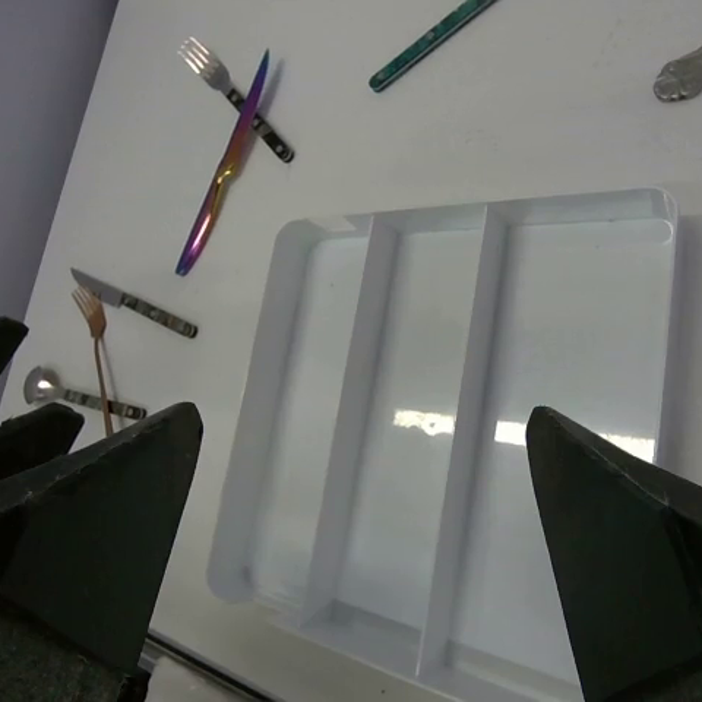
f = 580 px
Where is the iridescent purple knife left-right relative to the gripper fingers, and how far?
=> 13.4 cm left
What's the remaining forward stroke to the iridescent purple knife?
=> 36.6 cm
